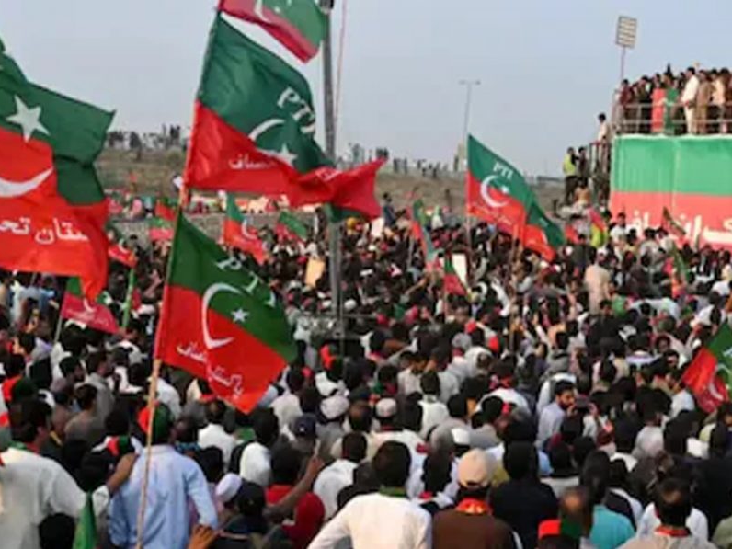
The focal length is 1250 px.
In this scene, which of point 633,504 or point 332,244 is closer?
point 633,504

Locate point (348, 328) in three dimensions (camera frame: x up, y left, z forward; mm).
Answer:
(-522, 164, 12065)

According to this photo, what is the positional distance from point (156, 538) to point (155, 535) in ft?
0.04

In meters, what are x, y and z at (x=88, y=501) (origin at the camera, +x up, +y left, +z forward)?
(-0.99, 1.21, 5.47)

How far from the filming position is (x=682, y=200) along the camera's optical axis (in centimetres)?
2479

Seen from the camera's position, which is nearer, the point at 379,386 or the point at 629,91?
the point at 379,386

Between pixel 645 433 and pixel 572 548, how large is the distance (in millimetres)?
2895

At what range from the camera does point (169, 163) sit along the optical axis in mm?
59700

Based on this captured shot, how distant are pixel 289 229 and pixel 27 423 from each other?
15.6m

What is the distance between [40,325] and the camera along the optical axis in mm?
11487

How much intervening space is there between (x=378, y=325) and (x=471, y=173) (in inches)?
83.9

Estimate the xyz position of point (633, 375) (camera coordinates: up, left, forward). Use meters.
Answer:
(-0.76, -2.00, 9.35)

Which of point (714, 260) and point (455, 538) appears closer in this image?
point (455, 538)

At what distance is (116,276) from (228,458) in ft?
26.9

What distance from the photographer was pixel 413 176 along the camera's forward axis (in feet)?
217

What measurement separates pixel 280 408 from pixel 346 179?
1.79 meters

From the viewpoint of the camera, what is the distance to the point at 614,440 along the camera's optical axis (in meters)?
7.19

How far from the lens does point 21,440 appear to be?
21.1 ft

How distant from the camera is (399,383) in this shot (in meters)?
9.42

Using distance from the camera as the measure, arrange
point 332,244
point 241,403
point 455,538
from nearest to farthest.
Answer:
point 455,538
point 241,403
point 332,244

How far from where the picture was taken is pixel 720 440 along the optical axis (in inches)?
282

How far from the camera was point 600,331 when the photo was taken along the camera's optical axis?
11.3 m

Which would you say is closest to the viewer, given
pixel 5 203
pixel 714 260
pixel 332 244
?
pixel 5 203
